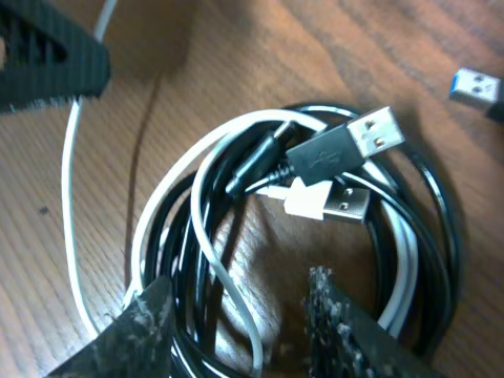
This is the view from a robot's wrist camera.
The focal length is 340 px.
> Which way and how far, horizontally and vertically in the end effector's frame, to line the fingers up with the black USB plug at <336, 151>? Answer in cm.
right by 3.2, up by 3.8
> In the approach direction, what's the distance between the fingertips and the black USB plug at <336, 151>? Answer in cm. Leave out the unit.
2.7
